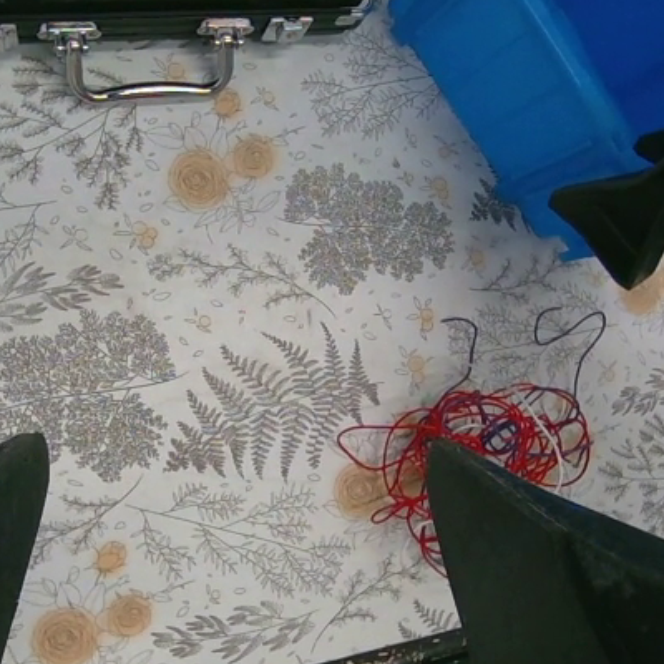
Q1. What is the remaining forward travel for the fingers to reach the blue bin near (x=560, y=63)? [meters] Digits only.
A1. 0.290

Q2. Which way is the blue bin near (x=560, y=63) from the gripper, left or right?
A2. right

